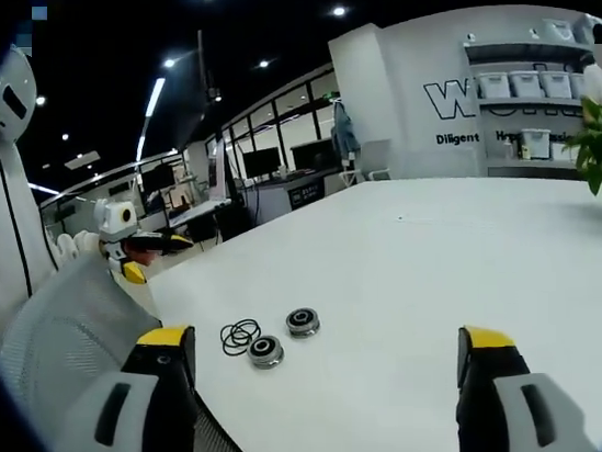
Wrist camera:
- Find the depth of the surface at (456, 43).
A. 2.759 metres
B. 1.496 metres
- B
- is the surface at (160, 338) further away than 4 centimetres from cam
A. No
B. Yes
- B
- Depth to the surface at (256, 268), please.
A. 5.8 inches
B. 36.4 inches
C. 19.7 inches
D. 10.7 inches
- C
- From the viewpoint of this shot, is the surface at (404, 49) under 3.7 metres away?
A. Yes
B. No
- A
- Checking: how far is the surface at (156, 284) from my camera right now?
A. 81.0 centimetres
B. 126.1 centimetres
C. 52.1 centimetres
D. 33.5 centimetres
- C
